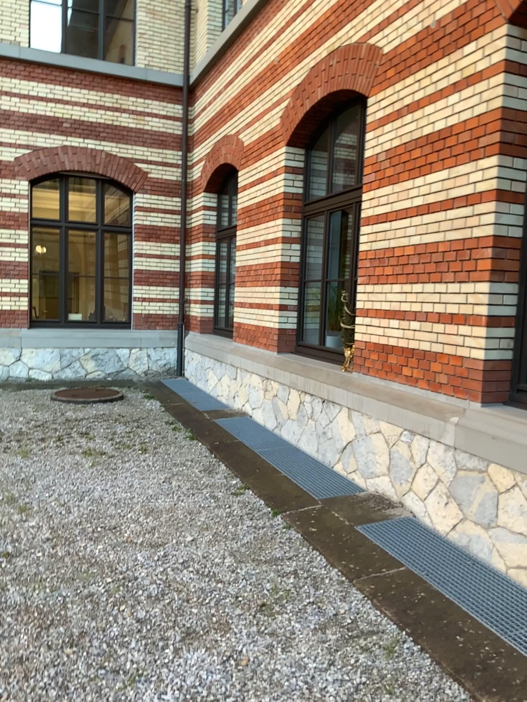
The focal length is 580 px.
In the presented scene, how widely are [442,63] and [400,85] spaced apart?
472 mm

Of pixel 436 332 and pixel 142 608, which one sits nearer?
pixel 142 608

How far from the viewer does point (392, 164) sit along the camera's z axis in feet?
15.0

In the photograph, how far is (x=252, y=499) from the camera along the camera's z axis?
4.47 m

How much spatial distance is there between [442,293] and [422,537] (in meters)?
1.64

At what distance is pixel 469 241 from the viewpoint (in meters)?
3.75

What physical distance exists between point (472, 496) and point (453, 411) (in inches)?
22.0

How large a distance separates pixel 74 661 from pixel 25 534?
142cm

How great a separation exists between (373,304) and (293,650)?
9.69 ft

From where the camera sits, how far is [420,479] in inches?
162

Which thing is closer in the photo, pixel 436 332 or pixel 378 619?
pixel 378 619

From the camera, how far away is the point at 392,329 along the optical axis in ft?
15.1

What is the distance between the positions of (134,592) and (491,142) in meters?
3.34

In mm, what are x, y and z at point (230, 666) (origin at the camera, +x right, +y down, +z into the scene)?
(-138, 1395, 2498)

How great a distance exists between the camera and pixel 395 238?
454cm

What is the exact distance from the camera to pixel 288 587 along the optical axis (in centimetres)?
317

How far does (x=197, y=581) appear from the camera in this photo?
320 centimetres

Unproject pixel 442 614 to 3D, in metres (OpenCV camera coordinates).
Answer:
(0.90, 1.36, 2.90)

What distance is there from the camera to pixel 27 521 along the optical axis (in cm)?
392

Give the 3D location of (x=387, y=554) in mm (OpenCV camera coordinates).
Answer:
(759, 1285, 3531)
